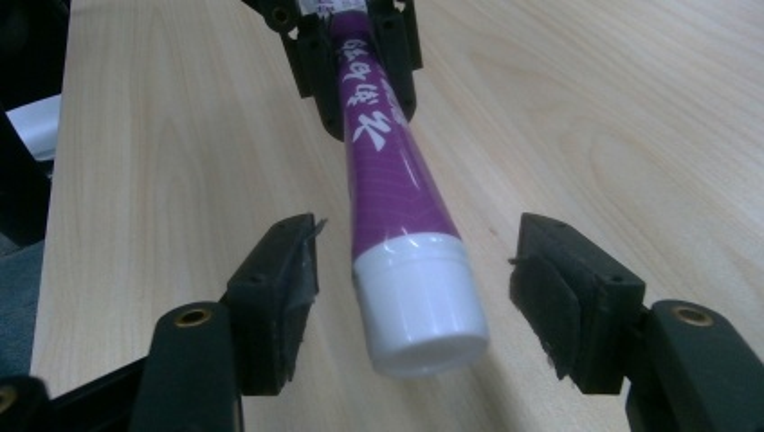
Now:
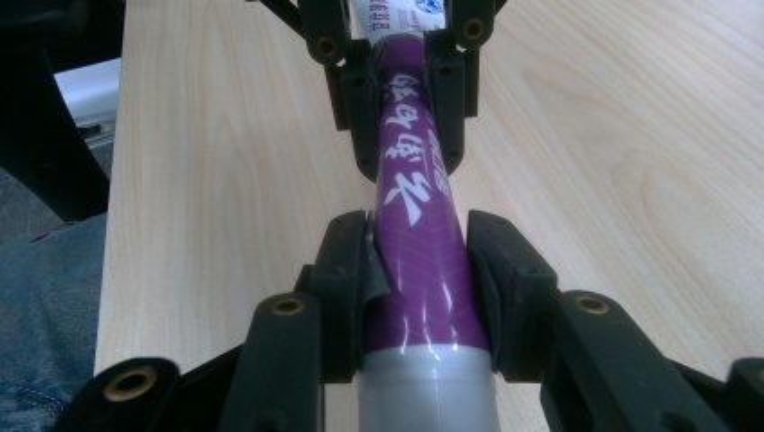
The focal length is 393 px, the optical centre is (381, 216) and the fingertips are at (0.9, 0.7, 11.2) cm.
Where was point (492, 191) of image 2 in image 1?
[441, 169]
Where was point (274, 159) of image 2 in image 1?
[220, 158]
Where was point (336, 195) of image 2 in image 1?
[283, 188]
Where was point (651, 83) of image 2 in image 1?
[594, 53]
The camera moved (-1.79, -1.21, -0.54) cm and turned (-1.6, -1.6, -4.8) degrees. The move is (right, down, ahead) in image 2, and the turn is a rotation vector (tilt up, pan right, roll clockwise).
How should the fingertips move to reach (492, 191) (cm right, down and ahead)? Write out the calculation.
Same point in image 1: (441, 169)
Lens distortion: small
Corrected for the turn = (441, 169) rotated by (1.6, 1.6, 4.8) degrees = (457, 163)
Parallax in x = 457 − 492 = -35 px
Pixels from centre = 457 − 381 = 76 px
Depth = (focal length × move right − pixels from centre × move ahead) ÷ parallax = (393 × (-1.79) − 76 × (-0.54)) ÷ (-35) = (-703.47 − (-41.04)) ÷ (-35) = -662.43 ÷ (-35) = 18.9 cm
Right of the camera = (x − centre x) × depth ÷ focal length = (492 − 381) × 18.9 ÷ 393 = 5.3 cm
Down from the camera = (y − centre y) × depth ÷ focal length = (191 − 216) × 18.9 ÷ 393 = -1.2 cm
From the fingertips = (right, down, depth) − fingertips = (5.3, -1.2, 18.9) − (0.9, 0.7, 11.2) = (4.4, -1.9, 7.7) cm
Between the fingers? no
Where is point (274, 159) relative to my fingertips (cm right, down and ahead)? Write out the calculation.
Same point in image 1: (220, 158)
Lens distortion: small
Corrected for the turn = (220, 158) rotated by (1.6, 1.6, 4.8) degrees = (238, 135)
Parallax in x = 238 − 274 = -36 px
Pixels from centre = 238 − 381 = -143 px
Depth = (focal length × move right − pixels from centre × move ahead) ÷ parallax = (393 × (-1.79) − (-143) × (-0.54)) ÷ (-36) = (-703.47 − 77.22) ÷ (-36) = -780.69 ÷ (-36) = 21.7 cm
Right of the camera = (x − centre x) × depth ÷ focal length = (274 − 381) × 21.7 ÷ 393 = -5.9 cm
Down from the camera = (y − centre y) × depth ÷ focal length = (159 − 216) × 21.7 ÷ 393 = -3.1 cm
From the fingertips = (right, down, depth) − fingertips = (-5.9, -3.1, 21.7) − (0.9, 0.7, 11.2) = (-6.8, -3.8, 10.5) cm
Between the fingers? no
